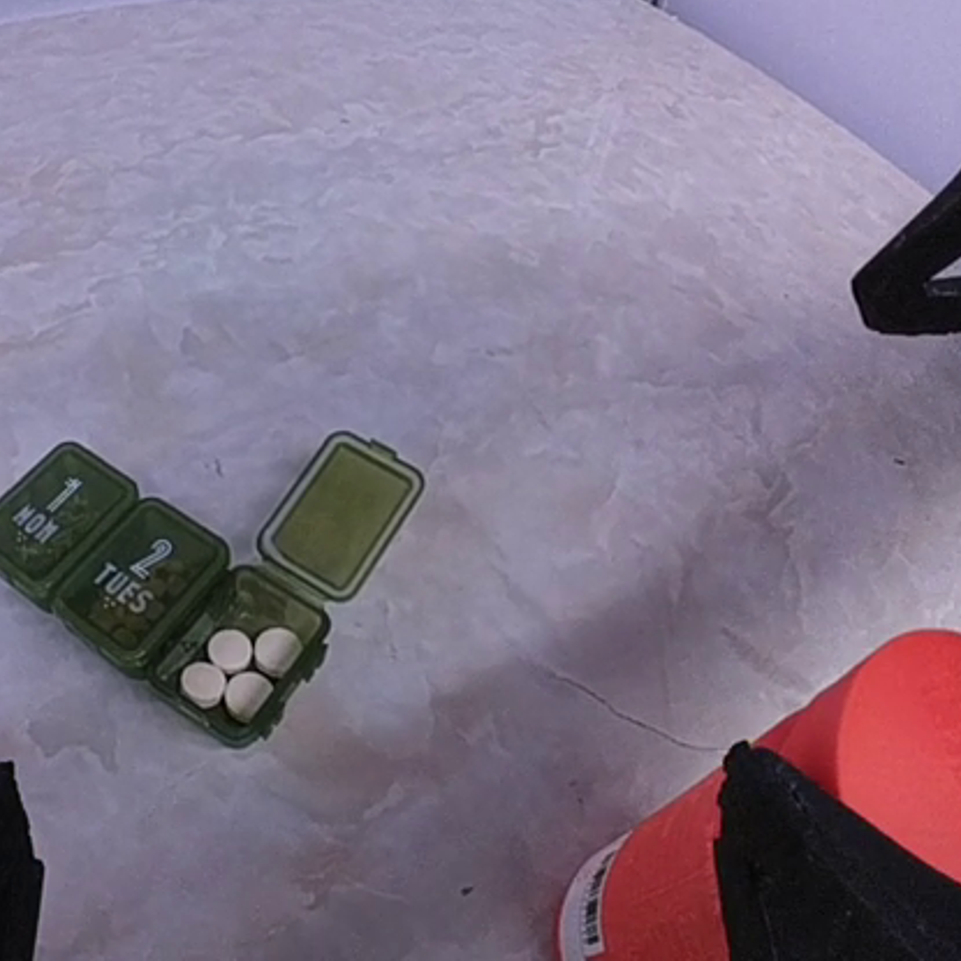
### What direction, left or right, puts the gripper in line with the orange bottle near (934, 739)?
right

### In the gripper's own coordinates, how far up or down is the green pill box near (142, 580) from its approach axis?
0.031 metres down

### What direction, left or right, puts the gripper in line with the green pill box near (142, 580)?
left

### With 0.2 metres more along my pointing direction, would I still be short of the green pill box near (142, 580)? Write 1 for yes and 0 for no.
0

